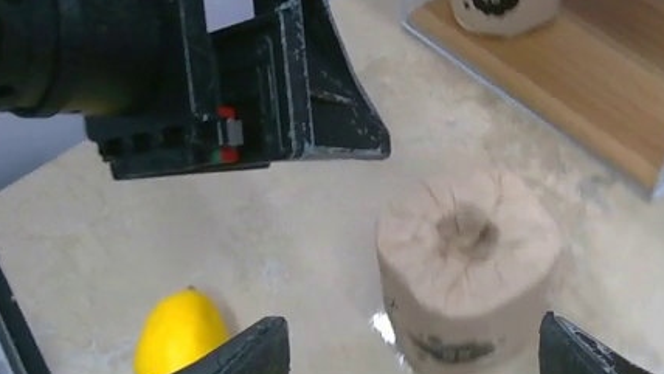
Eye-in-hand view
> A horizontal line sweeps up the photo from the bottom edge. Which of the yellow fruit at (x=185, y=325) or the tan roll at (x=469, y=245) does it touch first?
The yellow fruit
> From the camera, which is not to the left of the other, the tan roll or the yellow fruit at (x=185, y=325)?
The tan roll
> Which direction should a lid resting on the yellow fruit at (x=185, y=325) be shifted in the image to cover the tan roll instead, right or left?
Right
